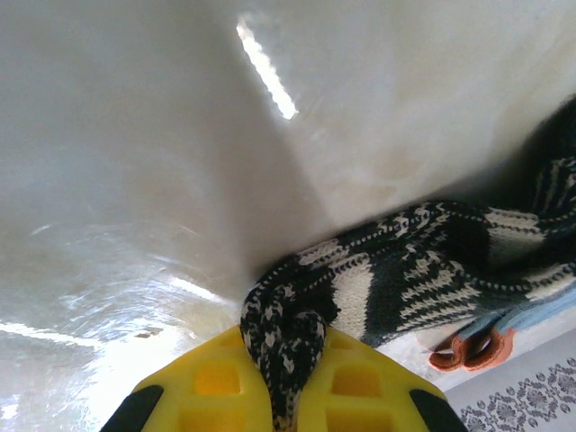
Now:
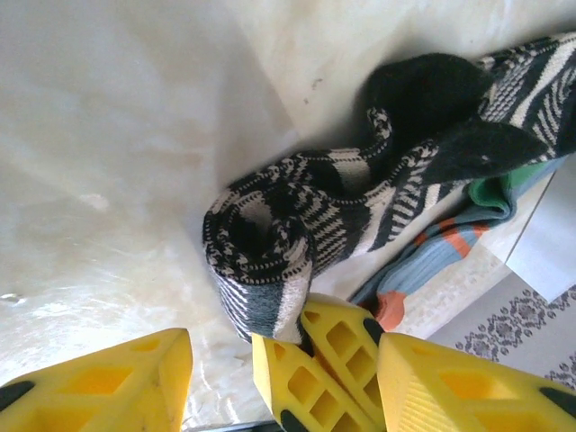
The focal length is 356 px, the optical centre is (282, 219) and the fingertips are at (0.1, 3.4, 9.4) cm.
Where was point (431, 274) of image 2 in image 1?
[556, 312]
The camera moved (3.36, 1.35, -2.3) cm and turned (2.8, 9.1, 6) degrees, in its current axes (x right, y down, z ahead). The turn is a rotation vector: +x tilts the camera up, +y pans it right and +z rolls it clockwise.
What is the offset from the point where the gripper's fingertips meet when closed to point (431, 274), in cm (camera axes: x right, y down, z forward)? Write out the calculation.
In image 1: (556, 312)
Lens distortion: small
Corrected for the turn = (556, 312) rotated by (-2.8, -9.1, -6) degrees = (486, 296)
Parallax in x = 486 - 431 = 55 px
Pixels from centre = 486 - 282 = 204 px
Depth = (focal length * move right - pixels from centre * move ahead) / parallax = (356 * 3.36 - 204 * (-2.3)) / 55 = (1196.16 - (-469.2)) / 55 = 1665.36 / 55 = 30.3 cm
Right of the camera: about 12.9 cm
Down from the camera: about 4.8 cm
Offset = (right, down, depth) - fingertips = (12.9, 4.8, 30.3) - (0.1, 3.4, 9.4) = (12.8, 1.4, 20.9) cm
Between the fingers? no
